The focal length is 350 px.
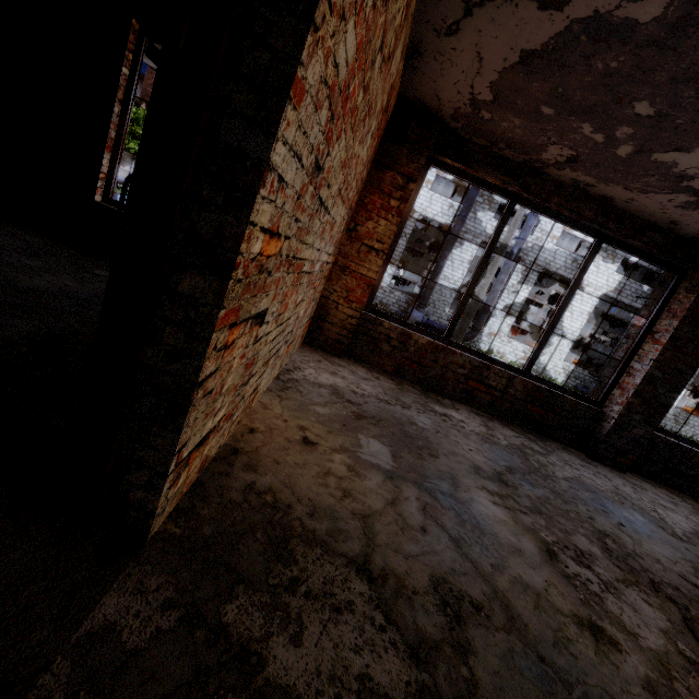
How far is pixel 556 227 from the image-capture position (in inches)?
894

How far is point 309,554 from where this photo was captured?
1.62 metres

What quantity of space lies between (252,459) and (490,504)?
1879 millimetres

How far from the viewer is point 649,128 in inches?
114

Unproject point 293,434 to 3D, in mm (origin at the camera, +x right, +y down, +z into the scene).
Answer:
(-408, 614, 2537)

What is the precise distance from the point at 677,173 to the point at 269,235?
4.14m

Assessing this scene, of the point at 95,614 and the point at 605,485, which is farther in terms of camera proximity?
the point at 605,485

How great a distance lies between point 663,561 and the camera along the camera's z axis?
117 inches

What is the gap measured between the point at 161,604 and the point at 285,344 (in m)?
2.15

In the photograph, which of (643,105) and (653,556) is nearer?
(643,105)

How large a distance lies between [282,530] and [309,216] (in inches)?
64.1

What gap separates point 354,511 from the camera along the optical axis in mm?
2014

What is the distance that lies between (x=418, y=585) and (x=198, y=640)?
102 centimetres

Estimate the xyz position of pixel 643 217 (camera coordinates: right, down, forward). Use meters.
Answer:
(3.79, -1.69, 4.50)

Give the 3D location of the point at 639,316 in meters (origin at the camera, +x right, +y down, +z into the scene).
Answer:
(4.36, -0.50, 5.25)

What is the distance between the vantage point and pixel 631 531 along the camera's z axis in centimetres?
330

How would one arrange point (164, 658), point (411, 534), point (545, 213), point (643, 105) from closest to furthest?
point (164, 658) → point (411, 534) → point (643, 105) → point (545, 213)

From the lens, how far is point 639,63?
2344mm

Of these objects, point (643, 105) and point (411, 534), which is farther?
point (643, 105)

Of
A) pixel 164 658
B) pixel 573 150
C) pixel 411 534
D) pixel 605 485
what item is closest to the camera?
pixel 164 658

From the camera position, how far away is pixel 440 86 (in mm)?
3533

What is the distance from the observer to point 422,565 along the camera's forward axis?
72.1 inches

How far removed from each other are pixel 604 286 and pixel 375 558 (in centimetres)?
2806
